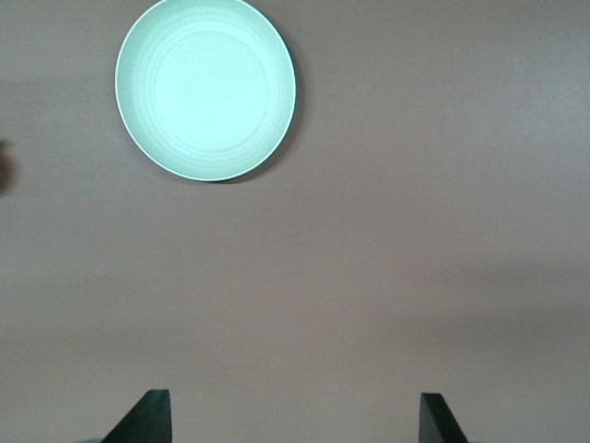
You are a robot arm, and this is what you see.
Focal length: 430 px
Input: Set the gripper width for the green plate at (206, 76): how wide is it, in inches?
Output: 8.8 in
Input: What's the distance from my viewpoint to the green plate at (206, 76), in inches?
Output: 21.5 in
